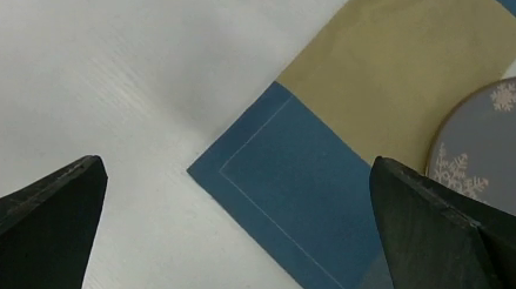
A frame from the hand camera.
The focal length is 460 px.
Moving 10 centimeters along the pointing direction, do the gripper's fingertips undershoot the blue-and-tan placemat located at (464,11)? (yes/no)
yes
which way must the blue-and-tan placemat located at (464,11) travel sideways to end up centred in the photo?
left
